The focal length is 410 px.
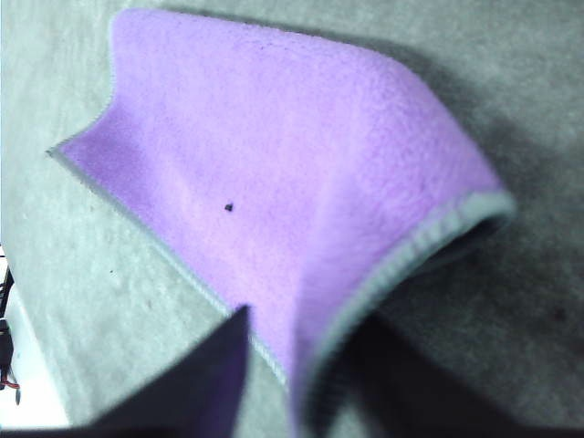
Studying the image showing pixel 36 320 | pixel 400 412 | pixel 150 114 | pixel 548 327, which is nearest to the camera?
pixel 400 412

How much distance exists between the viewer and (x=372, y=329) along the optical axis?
105 millimetres

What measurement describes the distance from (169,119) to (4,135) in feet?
1.365

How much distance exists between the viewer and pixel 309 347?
0.099m

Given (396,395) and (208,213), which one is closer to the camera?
(396,395)

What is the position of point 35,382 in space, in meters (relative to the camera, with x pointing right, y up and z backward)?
(-0.234, -0.146, -0.365)

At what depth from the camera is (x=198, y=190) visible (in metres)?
0.193

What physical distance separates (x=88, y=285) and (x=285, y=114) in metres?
0.223

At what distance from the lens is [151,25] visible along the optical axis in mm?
210

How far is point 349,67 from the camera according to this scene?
0.410 ft

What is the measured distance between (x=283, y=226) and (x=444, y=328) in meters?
0.065

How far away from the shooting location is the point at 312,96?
0.138m

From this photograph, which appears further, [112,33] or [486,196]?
[112,33]

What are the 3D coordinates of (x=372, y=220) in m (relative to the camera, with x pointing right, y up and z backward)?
(0.018, -0.001, -0.104)

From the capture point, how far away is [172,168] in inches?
8.24

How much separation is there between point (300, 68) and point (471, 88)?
0.055m

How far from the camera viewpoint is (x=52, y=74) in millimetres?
385

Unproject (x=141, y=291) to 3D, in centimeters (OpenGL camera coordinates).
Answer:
(-9.2, -4.3, -24.2)

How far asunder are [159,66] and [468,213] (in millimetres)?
180

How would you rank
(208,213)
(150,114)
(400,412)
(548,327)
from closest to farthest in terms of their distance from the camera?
(400,412)
(548,327)
(208,213)
(150,114)

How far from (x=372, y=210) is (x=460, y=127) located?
0.121 feet

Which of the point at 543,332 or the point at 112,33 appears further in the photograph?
the point at 112,33

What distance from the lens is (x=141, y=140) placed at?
0.230 meters
